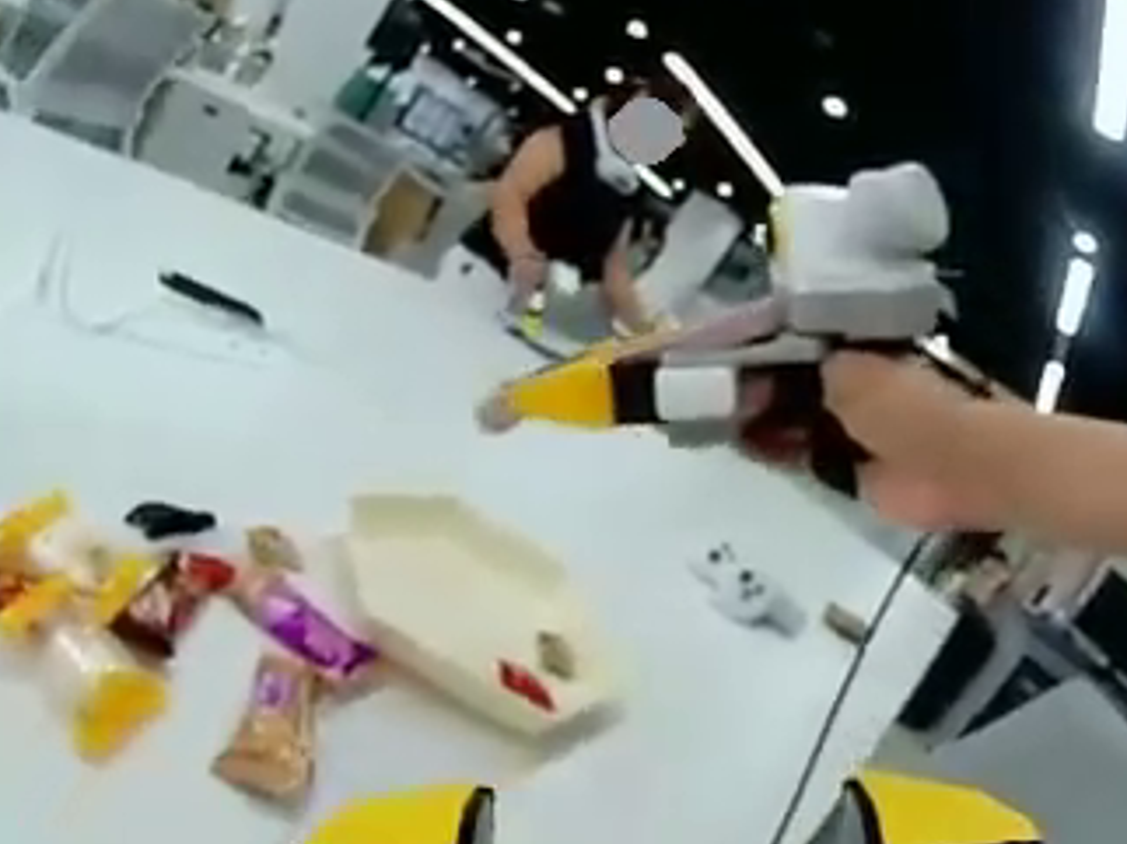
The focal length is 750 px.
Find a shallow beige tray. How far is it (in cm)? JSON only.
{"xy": [456, 593], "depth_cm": 47.7}
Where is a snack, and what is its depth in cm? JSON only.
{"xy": [271, 754], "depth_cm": 24.8}
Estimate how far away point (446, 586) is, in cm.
47.7
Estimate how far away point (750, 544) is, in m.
1.11
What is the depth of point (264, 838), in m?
0.22
